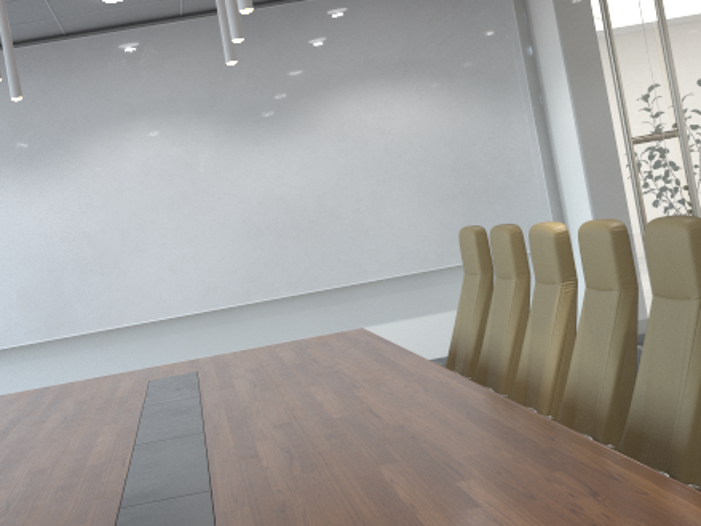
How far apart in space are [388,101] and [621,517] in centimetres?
942

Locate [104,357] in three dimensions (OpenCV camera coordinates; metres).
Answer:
(-2.10, 0.80, 12.10)

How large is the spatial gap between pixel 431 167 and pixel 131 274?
273 cm

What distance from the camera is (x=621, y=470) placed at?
3360mm

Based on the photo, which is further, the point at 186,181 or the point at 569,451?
the point at 186,181

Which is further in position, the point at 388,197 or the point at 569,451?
the point at 388,197

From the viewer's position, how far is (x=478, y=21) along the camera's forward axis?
1223cm

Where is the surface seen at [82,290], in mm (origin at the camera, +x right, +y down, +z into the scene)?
(-2257, 227, 11871)

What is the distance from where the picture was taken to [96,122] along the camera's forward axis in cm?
1186

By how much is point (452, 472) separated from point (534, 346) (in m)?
2.66

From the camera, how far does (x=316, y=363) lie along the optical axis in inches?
274

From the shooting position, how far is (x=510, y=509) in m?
3.17

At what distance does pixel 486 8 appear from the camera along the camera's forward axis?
12240 mm

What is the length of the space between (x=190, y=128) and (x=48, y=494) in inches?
305

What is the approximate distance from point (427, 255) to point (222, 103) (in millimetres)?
2182

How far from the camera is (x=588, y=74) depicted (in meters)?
10.9

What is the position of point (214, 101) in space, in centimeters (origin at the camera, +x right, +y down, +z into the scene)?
(-116, -137, 1198)

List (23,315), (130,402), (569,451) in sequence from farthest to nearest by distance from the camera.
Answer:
1. (23,315)
2. (130,402)
3. (569,451)

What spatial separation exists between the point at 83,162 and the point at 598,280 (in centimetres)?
726

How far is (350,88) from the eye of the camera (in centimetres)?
1211

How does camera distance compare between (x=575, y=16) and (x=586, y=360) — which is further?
(x=575, y=16)

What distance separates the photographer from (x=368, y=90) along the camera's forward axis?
478 inches

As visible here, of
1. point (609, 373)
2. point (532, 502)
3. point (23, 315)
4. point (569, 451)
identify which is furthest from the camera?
point (23, 315)
